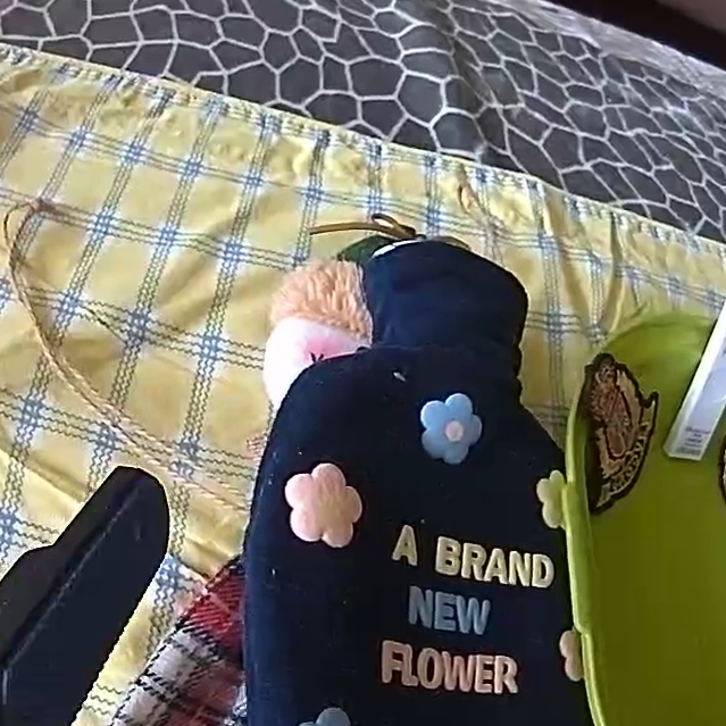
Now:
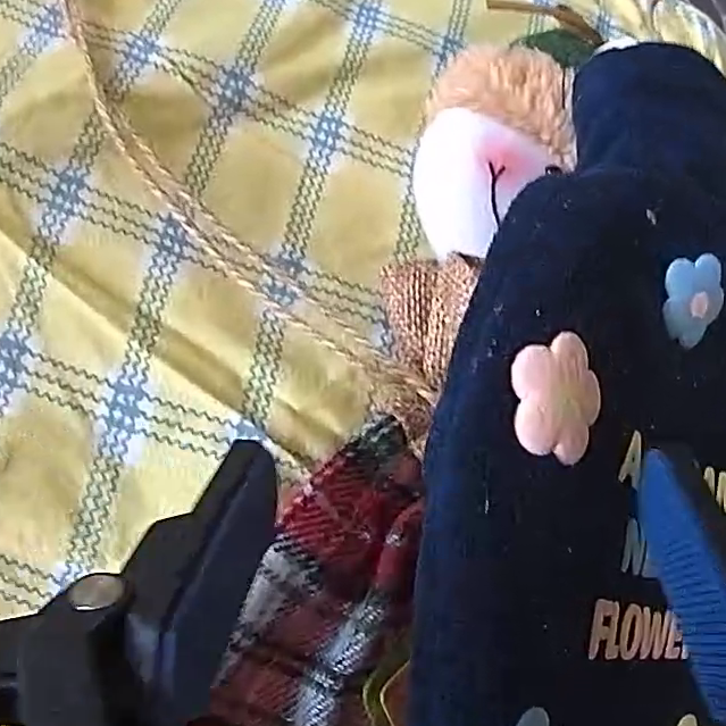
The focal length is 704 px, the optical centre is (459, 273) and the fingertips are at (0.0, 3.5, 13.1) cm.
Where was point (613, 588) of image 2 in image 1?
[402, 634]
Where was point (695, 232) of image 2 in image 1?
[448, 378]
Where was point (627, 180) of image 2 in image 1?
[378, 353]
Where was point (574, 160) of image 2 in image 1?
[372, 340]
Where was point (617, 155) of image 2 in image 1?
[389, 333]
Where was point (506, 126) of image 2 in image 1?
[323, 325]
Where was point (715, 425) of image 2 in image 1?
[496, 515]
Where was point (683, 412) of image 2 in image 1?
[455, 508]
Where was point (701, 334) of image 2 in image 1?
[465, 452]
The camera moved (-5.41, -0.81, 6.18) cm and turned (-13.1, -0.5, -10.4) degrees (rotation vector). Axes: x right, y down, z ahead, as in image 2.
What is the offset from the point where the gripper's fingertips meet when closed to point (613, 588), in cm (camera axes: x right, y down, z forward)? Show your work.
Match in image 1: (402, 634)
Lens distortion: too large to triangulate
Estimated depth ~ 11.6 cm
Right of the camera ~ 2.8 cm
Down from the camera ~ 5.7 cm
Offset = (right, down, depth) - fingertips = (2.8, 5.7, 11.6) - (0.0, 3.5, 13.1) = (2.8, 2.2, -1.5) cm
Would closing now pinch that exact spot? maybe
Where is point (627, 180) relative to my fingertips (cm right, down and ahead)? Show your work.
Match in image 1: (378, 353)
Lens distortion: small
Corrected for the turn = (378, 353) rotated by (13.1, 0.5, 10.4) degrees = (386, 177)
Disparity in x = 386 - 627 = -241 px
Pixels from centre = 386 - 459 = -73 px
Depth = (focal length * move right - pixels from centre * move ahead) / disparity = (704 * (-5.41) - (-73) * 6.18) / (-241) = (-3808.64 - (-451.14)) / (-241) = -3357.5 / (-241) = 13.9 cm
Right of the camera = (x - centre x) * depth / focal length = (627 - 459) * 13.9 / 704 = 3.3 cm
Down from the camera = (y - centre y) * depth / focal length = (180 - 273) * 13.9 / 704 = -1.8 cm
Offset = (right, down, depth) - fingertips = (3.3, -1.8, 13.9) - (0.0, 3.5, 13.1) = (3.3, -5.3, 0.8) cm
Would closing now pinch that exact spot? no
